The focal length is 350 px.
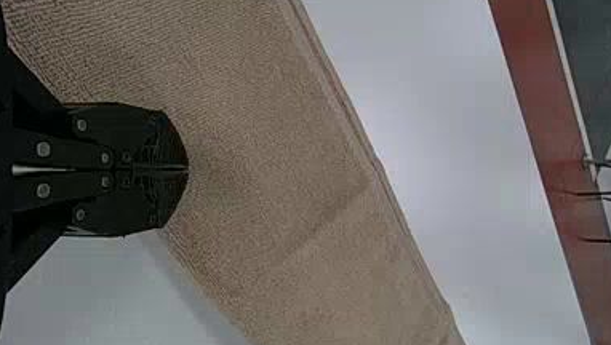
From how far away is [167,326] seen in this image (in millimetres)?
212

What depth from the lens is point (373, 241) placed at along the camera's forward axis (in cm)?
30.3

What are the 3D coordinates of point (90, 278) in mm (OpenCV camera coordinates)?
(-118, 59, 188)

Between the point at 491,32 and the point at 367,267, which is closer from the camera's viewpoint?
the point at 367,267

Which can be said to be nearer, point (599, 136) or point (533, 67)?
point (533, 67)

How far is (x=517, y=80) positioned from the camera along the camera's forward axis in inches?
85.81

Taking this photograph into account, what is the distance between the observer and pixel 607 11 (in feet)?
10.42

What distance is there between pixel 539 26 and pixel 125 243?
9.690 feet

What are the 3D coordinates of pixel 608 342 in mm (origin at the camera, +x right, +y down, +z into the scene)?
(2914, 1641, 3347)

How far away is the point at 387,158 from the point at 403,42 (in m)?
0.11

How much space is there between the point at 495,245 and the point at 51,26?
0.47 meters

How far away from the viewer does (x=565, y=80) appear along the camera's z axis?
103.99 inches

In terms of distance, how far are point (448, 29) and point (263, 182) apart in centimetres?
27.0

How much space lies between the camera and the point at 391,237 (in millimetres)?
316

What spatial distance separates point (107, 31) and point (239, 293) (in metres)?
0.18

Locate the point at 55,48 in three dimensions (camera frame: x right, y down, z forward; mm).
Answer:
(-127, -63, 172)

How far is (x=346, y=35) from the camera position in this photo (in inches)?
11.27

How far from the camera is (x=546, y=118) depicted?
244.7 centimetres

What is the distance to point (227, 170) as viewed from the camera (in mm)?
226

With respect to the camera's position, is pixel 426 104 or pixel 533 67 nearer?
pixel 426 104

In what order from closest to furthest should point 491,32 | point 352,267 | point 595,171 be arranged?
point 352,267 < point 491,32 < point 595,171

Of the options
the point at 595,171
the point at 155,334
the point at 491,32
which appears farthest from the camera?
the point at 595,171

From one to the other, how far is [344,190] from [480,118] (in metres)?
0.22
